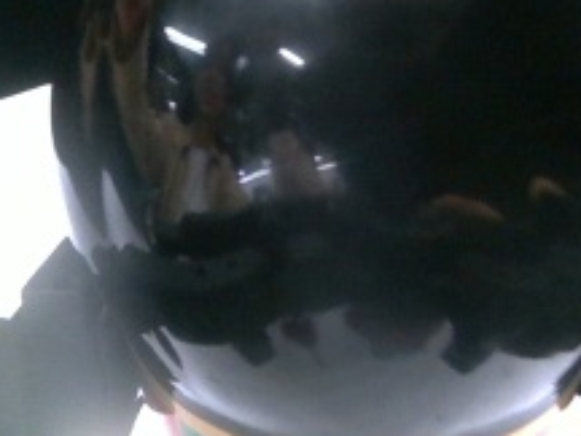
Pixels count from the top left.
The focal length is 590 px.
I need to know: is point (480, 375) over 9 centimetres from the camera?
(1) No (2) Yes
(1)
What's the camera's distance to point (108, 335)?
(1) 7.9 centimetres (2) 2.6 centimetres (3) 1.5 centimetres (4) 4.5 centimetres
(1)
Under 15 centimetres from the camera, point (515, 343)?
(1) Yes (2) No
(1)
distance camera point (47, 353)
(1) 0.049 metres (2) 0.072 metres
(2)
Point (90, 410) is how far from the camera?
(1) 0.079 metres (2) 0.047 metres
(1)
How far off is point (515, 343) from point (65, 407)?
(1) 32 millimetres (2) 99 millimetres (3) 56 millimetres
(3)
